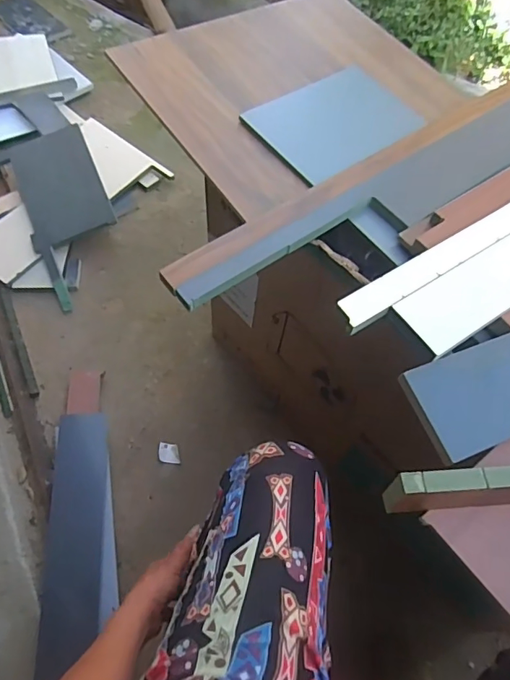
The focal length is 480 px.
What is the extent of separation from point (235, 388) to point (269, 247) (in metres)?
0.614

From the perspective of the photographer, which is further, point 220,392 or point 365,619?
point 220,392

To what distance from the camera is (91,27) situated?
1913 millimetres

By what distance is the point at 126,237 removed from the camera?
1.370 metres

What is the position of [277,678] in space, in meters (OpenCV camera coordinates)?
(0.018, 0.274, 0.392)

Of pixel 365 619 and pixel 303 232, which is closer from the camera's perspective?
pixel 303 232

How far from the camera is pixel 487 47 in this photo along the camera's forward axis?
1797mm

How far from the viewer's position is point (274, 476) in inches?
19.47

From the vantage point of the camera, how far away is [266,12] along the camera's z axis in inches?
33.96

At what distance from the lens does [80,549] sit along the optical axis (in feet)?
2.927

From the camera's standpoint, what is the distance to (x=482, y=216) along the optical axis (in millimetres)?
582

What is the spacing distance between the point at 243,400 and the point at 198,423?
0.117 meters

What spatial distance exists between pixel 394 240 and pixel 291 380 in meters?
0.437

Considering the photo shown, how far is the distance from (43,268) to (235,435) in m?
0.664

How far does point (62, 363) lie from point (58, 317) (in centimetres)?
13.4

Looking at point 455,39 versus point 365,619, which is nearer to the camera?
point 365,619

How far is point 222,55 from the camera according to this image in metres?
0.785

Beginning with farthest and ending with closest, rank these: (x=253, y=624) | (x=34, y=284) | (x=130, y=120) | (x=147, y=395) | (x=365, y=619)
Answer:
(x=130, y=120) → (x=34, y=284) → (x=147, y=395) → (x=365, y=619) → (x=253, y=624)

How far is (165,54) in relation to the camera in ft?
2.543

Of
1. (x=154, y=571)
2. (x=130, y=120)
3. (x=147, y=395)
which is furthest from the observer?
(x=130, y=120)

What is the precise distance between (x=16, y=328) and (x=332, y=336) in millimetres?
826

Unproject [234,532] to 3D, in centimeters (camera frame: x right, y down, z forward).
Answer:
(-2.0, 18.4, 46.2)

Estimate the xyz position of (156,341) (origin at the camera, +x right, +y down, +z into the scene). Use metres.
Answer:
(-0.246, 0.003, 1.207)
